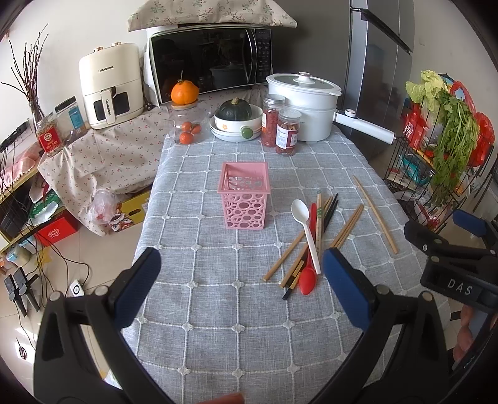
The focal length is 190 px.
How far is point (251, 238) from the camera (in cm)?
32.9
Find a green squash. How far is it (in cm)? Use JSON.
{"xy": [232, 110], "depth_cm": 50.9}
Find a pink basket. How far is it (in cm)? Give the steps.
Position in the image: (244, 183)
Opposite edges: (243, 228), (244, 162)
Apparent size = sqrt((244 - 243)^2 + (228 - 162)^2) = 66 px
Physical size: about 11.6 cm
Distance from the camera = focal length * physical size / apparent size = 190 * 11.6 / 66 = 33.4 cm
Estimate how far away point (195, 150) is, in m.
0.525
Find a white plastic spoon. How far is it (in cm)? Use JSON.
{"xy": [299, 211], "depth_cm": 36.2}
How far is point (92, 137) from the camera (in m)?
0.492
